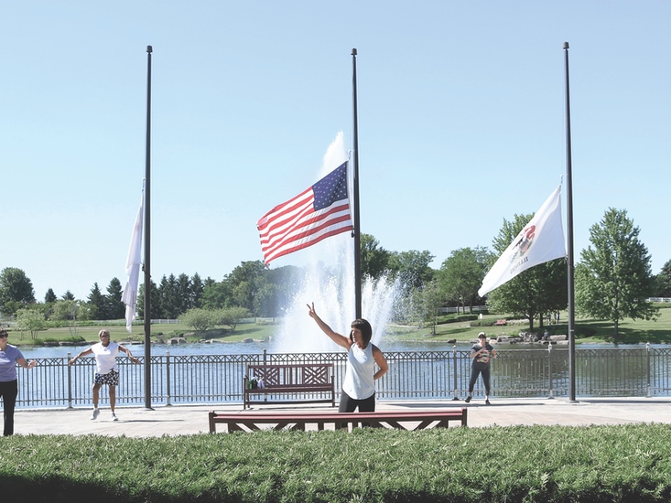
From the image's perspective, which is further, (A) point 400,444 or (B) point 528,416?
(B) point 528,416

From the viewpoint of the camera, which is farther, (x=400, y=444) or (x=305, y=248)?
(x=305, y=248)

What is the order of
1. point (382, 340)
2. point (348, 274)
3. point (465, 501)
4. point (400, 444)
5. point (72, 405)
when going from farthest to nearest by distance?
1. point (382, 340)
2. point (348, 274)
3. point (72, 405)
4. point (400, 444)
5. point (465, 501)

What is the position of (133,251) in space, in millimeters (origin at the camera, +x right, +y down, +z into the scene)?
(-4387, -9, 19042)

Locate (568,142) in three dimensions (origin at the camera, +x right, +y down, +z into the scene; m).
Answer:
(5.09, -2.39, 19.15)

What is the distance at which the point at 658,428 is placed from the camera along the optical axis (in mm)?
8964

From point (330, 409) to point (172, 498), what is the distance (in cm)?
1226

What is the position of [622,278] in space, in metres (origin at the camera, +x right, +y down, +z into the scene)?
(22.30, 2.10, 68.09)

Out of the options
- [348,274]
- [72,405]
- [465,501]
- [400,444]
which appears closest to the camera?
[465,501]

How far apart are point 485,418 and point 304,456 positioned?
366 inches

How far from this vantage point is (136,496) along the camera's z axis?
6.41m

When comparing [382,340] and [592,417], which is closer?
[592,417]

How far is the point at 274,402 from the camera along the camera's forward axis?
62.7 ft

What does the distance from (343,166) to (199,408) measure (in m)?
6.09

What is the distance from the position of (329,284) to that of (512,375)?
863cm

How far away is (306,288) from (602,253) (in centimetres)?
3698

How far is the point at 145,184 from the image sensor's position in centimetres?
1918

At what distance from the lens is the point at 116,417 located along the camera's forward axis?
17.4 m

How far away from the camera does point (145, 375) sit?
18.7 metres

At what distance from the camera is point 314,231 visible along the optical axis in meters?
18.6

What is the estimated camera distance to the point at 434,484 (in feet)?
21.3

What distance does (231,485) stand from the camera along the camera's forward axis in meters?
6.47

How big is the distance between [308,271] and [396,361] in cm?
1673
